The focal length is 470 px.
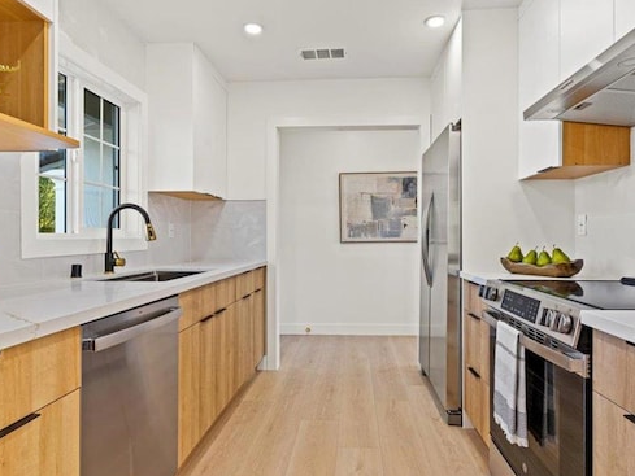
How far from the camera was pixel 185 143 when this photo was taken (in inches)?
134

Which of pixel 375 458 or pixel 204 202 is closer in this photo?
pixel 375 458

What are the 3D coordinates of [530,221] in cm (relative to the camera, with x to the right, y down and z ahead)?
(128, -10, 279)

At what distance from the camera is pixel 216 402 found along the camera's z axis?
2592 millimetres

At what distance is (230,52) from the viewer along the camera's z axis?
3.58m

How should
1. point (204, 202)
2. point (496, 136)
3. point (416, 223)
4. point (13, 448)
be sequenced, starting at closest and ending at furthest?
1. point (13, 448)
2. point (496, 136)
3. point (204, 202)
4. point (416, 223)

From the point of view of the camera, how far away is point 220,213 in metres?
4.16

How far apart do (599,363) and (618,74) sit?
3.34ft

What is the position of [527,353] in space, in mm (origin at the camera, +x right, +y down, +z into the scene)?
(769, 423, 1691)

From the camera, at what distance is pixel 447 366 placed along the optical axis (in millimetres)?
2858

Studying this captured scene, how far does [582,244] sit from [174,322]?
2.22m

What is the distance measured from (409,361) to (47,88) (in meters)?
3.55

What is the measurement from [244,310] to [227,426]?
785 millimetres

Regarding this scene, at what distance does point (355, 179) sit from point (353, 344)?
1.88 metres

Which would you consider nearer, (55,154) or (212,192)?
(55,154)

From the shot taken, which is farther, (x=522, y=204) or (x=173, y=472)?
(x=522, y=204)

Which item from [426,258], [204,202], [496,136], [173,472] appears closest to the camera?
[173,472]

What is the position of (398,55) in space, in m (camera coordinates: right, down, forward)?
(0.61, -1.38, 3.56)

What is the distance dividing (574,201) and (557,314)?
156 centimetres

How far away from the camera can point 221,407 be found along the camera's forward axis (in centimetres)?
269

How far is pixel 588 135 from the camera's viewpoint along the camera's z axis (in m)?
2.22

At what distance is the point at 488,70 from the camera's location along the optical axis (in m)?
2.85

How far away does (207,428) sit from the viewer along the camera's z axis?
7.92 ft
